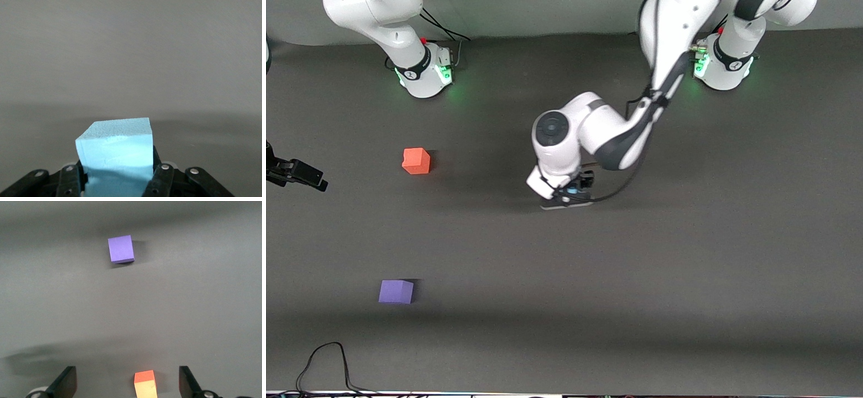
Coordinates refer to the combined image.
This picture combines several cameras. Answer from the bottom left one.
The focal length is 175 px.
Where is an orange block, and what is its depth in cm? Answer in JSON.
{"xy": [144, 384], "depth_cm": 51.7}
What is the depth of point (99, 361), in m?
0.576
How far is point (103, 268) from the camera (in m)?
0.528
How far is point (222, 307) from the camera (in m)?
0.531
